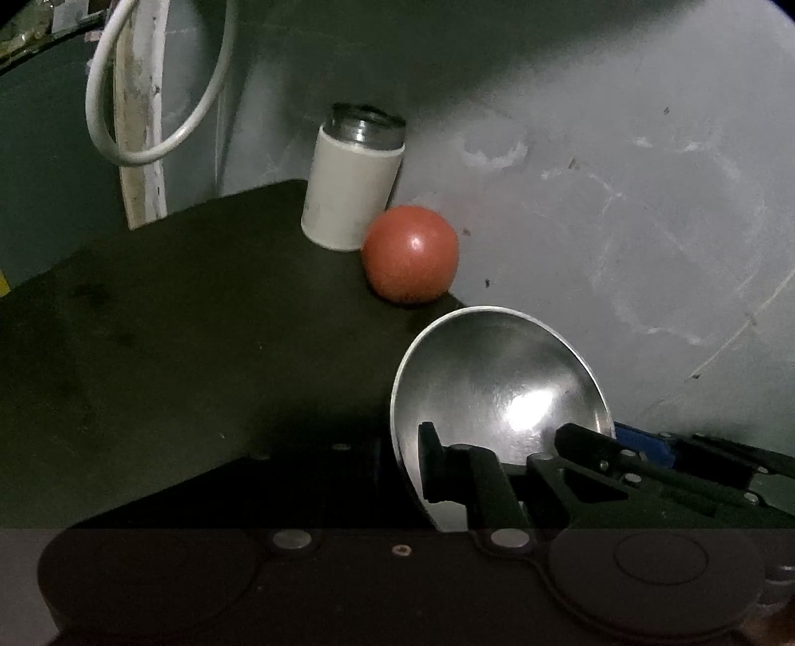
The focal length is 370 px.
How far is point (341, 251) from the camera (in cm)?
29.1
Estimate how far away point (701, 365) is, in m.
0.185
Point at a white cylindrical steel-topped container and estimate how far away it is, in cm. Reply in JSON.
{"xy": [351, 184], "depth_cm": 25.2}
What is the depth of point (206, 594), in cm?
4.2
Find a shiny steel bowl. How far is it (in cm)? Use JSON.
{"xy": [497, 393], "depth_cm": 18.7}
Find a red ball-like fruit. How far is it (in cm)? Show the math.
Position in the image: (410, 254)
Edge pixels: (405, 304), (413, 205)
Size in pixels = √((413 - 405)² + (304 - 205)²) = 99 px
Actual size ≈ 6.9 cm
Distance = focal length × actual size / size in pixels = 370 × 6.9 / 99 = 25.8 cm
